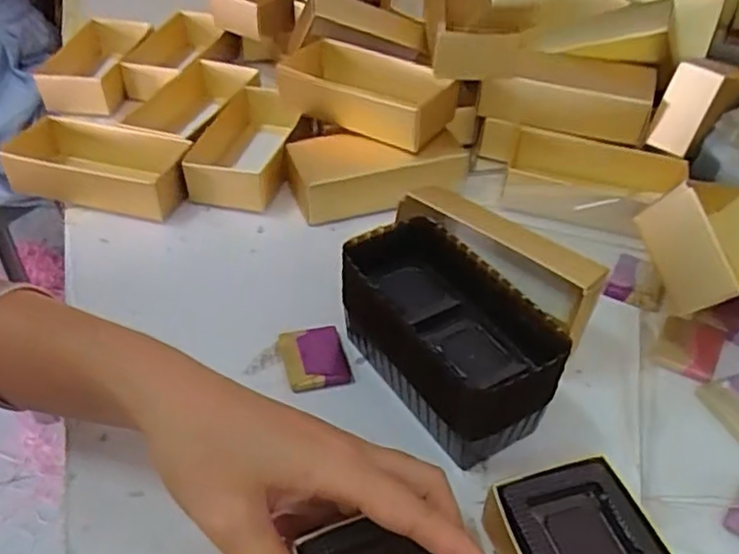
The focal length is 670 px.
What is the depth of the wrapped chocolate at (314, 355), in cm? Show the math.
Edge pixels: (283, 365), (346, 354)
Physical size ≈ 3.5 cm
Apparent size = sqrt((346 - 283)^2 + (365 - 354)^2) = 64 px
Distance = focal length * physical size / apparent size = 670 * 3.5 / 64 = 36.6 cm
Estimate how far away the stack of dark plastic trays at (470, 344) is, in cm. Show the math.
Edge pixels: (363, 233), (532, 431)
Physical size ≈ 13.1 cm
Apparent size = sqrt((532 - 363)^2 + (431 - 233)^2) = 260 px
Distance = focal length * physical size / apparent size = 670 * 13.1 / 260 = 33.8 cm
